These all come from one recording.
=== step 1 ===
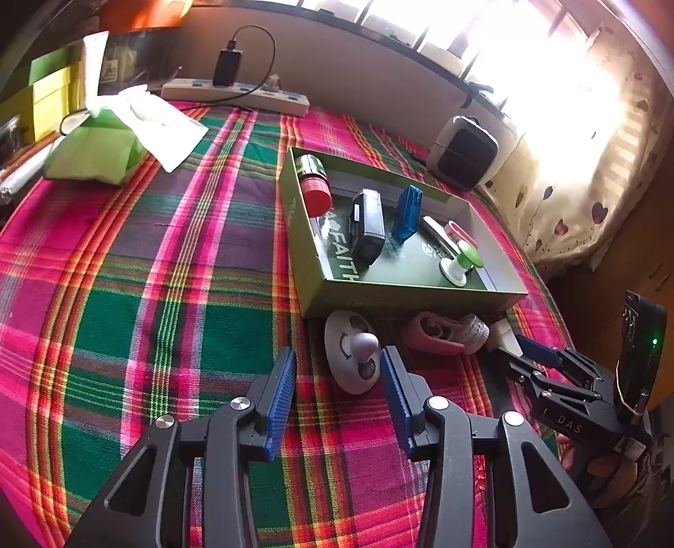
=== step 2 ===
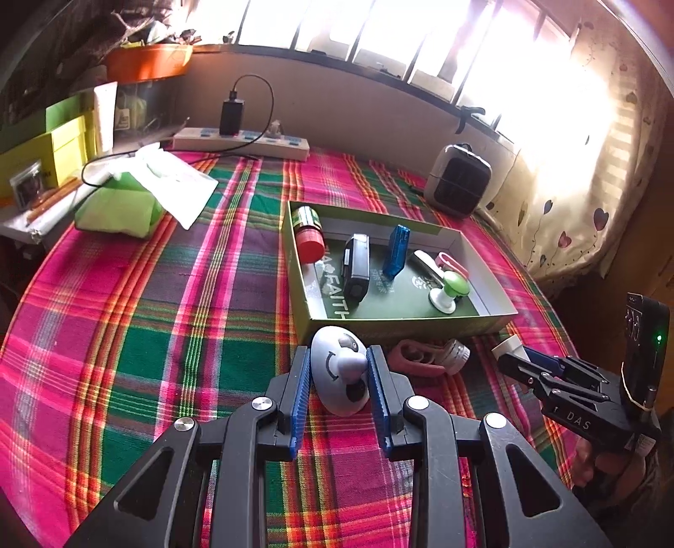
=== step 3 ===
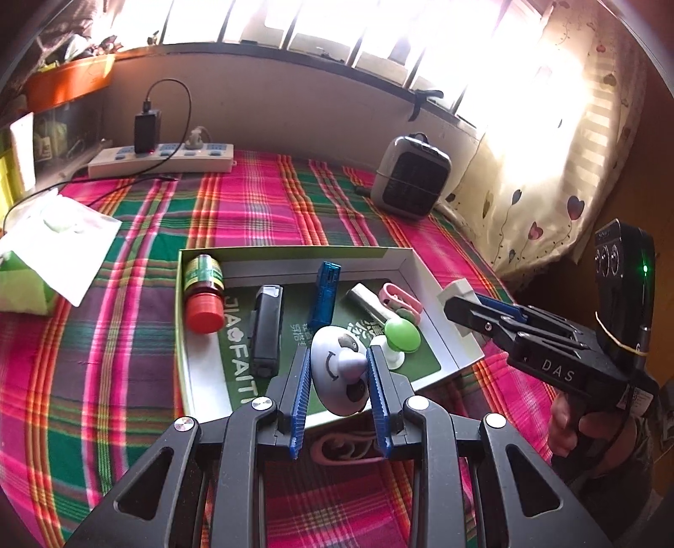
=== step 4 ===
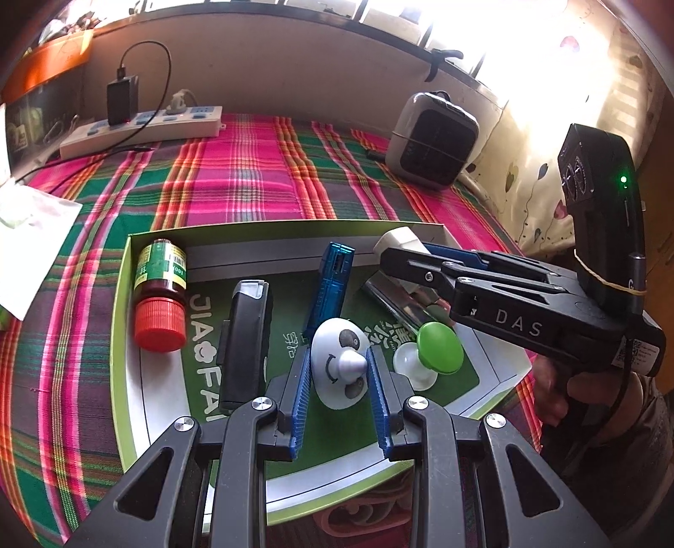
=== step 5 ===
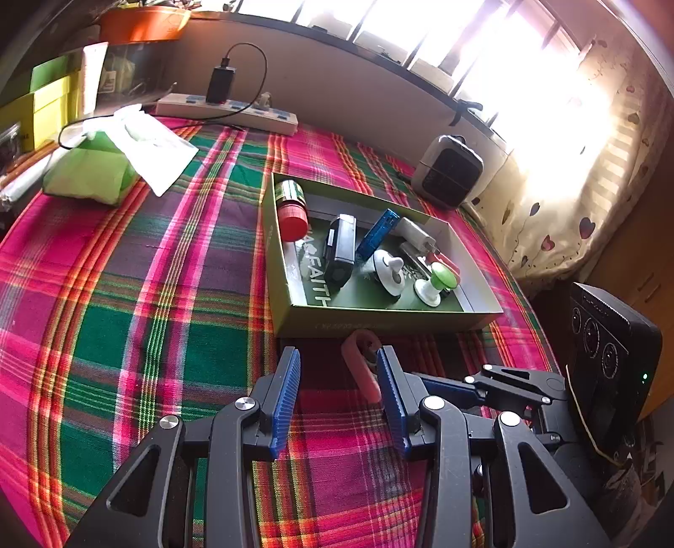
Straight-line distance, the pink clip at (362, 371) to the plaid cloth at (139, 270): 165 mm.
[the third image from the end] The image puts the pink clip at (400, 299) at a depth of 254 mm.
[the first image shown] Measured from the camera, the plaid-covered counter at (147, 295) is 115 mm away.
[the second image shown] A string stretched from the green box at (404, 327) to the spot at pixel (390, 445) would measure 127 mm.
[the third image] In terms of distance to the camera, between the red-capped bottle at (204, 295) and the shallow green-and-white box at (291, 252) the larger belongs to the shallow green-and-white box.
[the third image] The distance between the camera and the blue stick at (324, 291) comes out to 207 mm.
